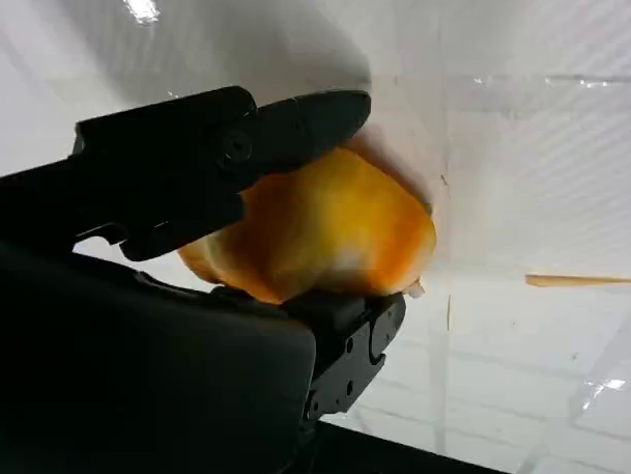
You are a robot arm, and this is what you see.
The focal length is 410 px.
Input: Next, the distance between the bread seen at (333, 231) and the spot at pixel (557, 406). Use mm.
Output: 231 mm
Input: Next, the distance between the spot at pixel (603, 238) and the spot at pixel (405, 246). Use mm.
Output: 71 mm
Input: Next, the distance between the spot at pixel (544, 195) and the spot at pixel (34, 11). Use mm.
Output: 191 mm
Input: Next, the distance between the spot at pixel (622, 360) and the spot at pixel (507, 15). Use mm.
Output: 179 mm
